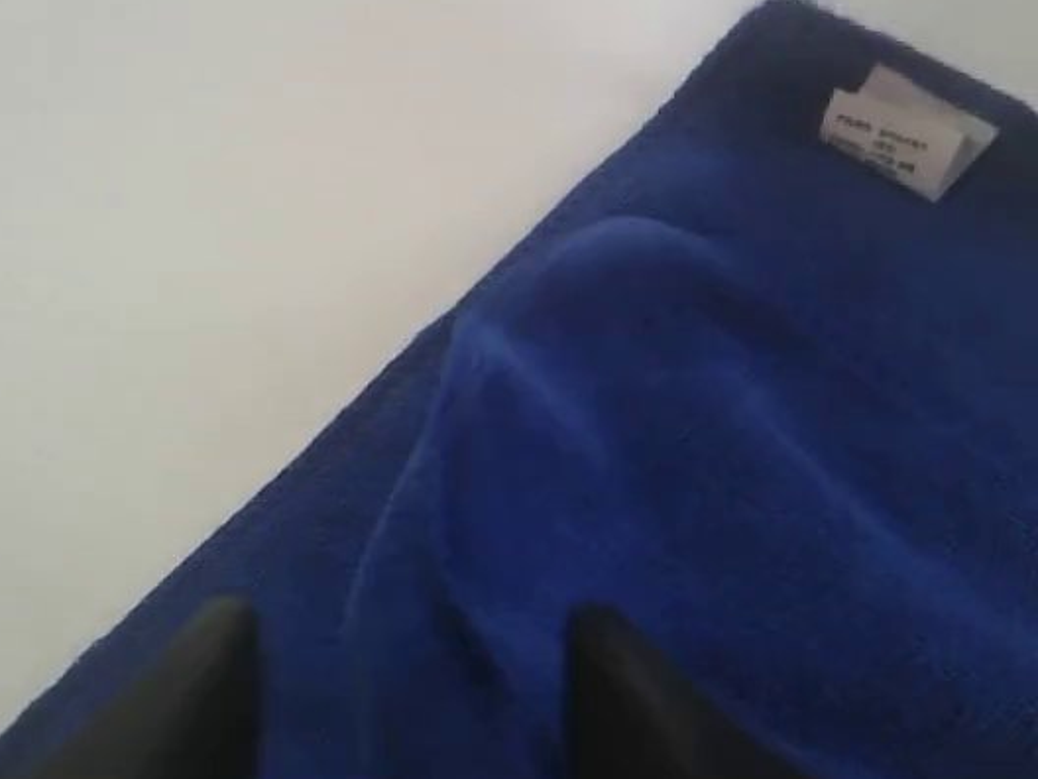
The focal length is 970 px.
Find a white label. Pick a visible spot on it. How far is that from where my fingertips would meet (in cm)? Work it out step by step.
Where the fingertips would meet: pixel (401, 680), depth ≈ 12.0 cm
White label: pixel (901, 132), depth ≈ 18.8 cm
Ahead = object depth − fingertip depth = 18.8 − 12.0 = 6.8 cm
Right of the fingertips ≈ 9.6 cm
Down from the fingertips ≈ -8.8 cm
Straight-line distance = √(ahead² + right² + down²) = √(6.8² + 9.6² + (-8.8)²) = 14.7 cm
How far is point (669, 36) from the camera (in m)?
0.228
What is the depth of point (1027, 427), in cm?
17.3
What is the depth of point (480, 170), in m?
0.227
